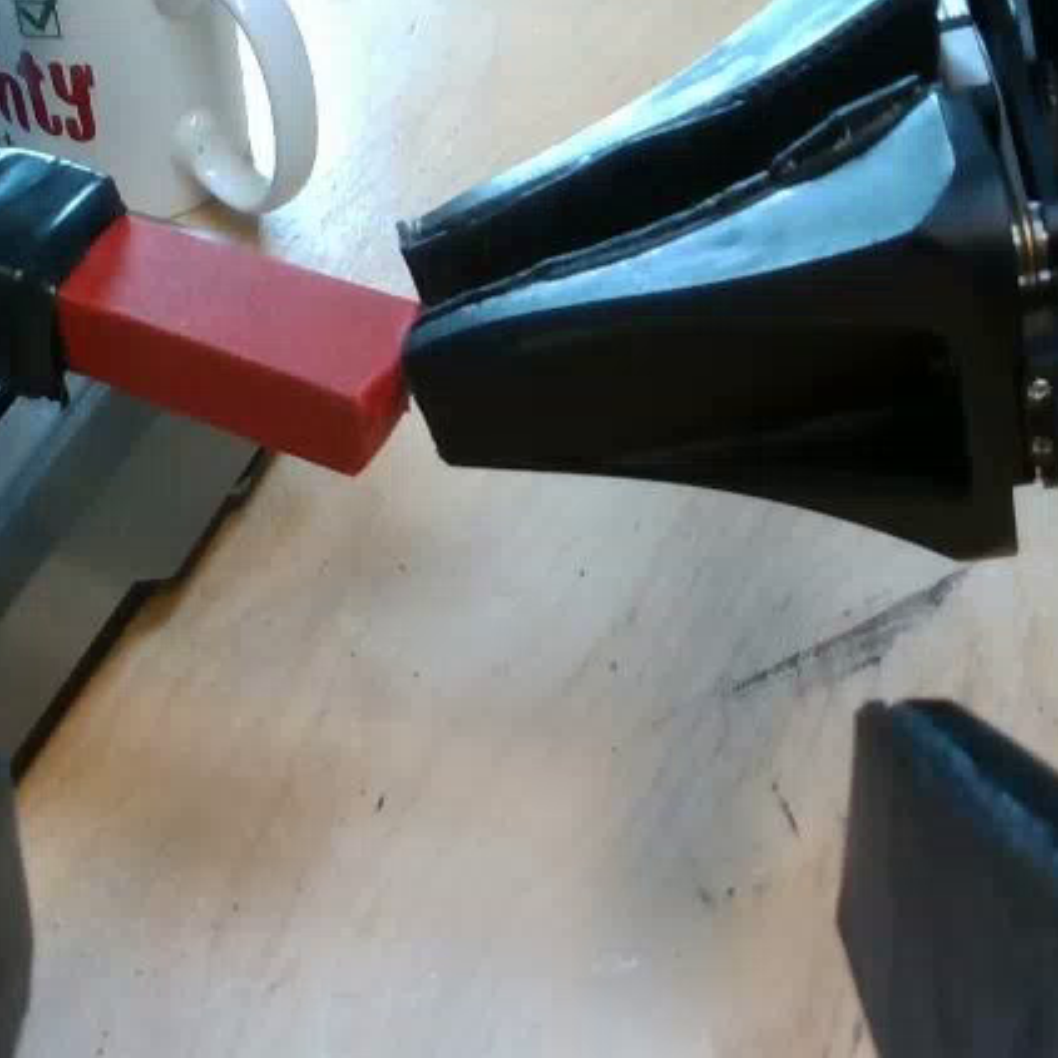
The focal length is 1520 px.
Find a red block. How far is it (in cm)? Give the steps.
Location: (256, 344)
Endpoints: (65, 282), (405, 396)
Size in the image = √((405 - 65)² + (396 - 282)²) = 359 px
True size ≈ 4.9 cm
Depth = focal length × true size / size in the image = 1520 × 4.9 / 359 = 20.7 cm
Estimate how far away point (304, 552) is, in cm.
36.7
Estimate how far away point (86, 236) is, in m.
0.207
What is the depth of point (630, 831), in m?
0.316
